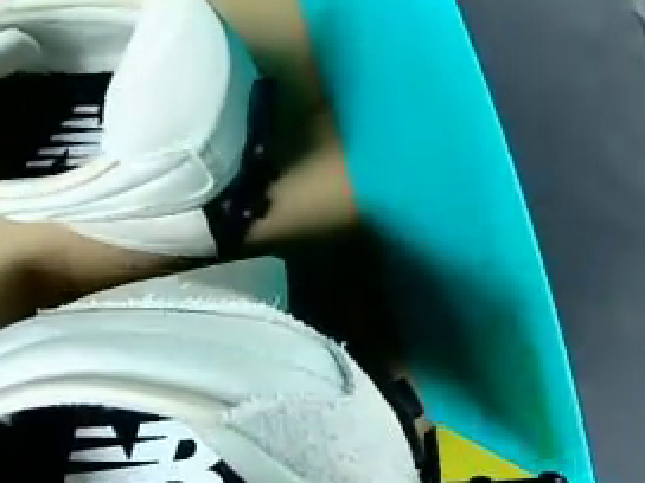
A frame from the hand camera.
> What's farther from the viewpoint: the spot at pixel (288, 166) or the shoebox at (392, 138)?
The spot at pixel (288, 166).
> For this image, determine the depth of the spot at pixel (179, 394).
Estimated at 7 centimetres.
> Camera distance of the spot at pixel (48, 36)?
15 centimetres, roughly.
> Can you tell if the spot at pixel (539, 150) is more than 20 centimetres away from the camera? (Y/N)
Y.
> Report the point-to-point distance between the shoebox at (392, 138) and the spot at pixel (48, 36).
Close to 13 centimetres.
